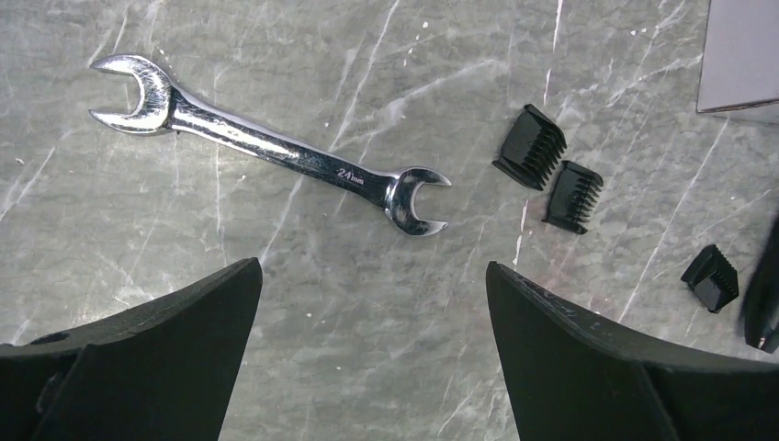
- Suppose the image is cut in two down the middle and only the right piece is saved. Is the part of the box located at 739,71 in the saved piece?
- Yes
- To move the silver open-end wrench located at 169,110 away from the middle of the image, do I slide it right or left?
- Left
